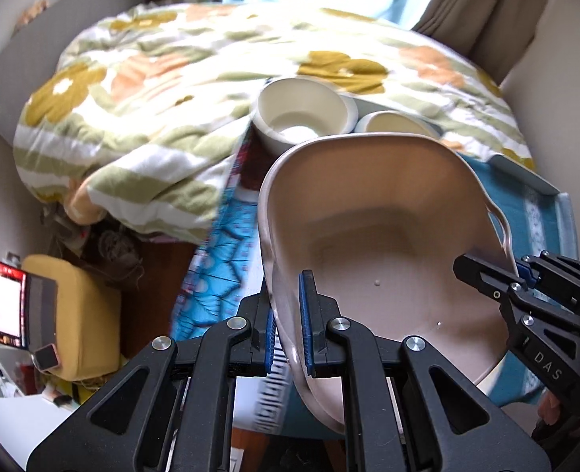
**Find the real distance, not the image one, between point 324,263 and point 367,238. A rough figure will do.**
33 millimeters

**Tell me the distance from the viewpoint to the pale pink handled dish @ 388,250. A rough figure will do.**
153 millimeters

